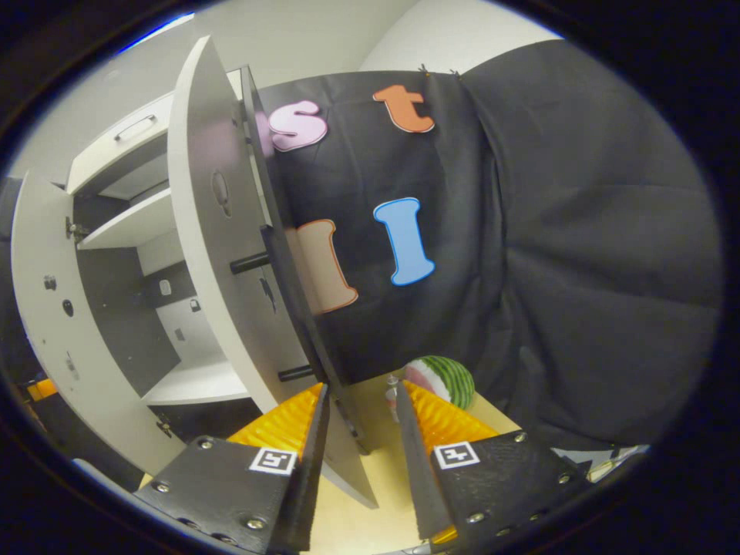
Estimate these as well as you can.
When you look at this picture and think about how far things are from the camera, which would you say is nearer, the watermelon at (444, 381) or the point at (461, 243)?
the watermelon at (444, 381)

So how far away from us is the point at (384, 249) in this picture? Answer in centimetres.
around 55.6 centimetres

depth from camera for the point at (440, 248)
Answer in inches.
around 22.5 inches

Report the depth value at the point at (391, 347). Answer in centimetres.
around 60.3 centimetres

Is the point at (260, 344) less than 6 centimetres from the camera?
no

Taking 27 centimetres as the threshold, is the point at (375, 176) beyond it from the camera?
yes

